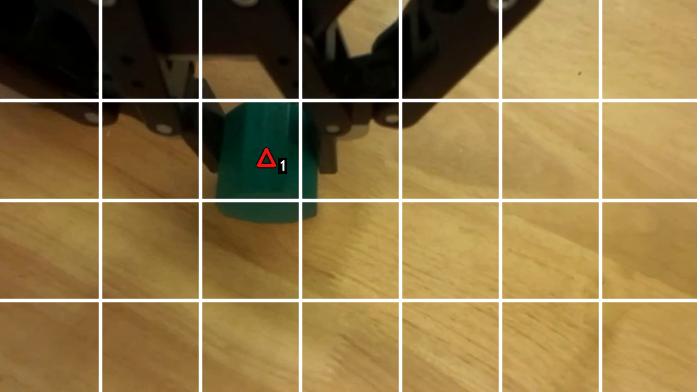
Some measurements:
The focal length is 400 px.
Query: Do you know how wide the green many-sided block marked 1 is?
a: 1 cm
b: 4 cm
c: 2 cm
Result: b
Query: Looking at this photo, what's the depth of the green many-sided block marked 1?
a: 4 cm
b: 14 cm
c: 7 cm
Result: b
